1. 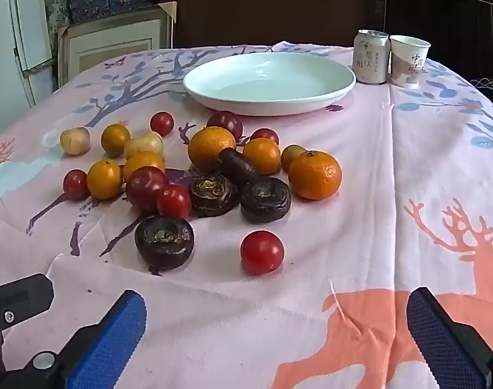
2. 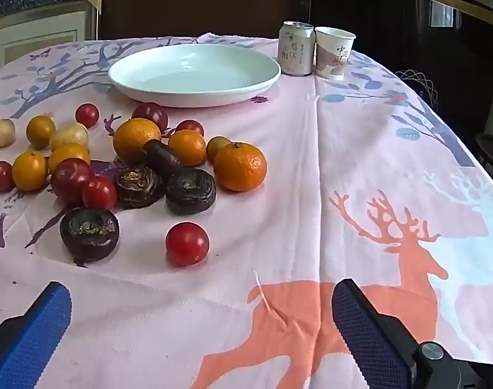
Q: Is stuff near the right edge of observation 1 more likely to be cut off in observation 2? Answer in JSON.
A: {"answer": "no"}
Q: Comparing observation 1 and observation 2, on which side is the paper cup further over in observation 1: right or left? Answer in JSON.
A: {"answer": "right"}
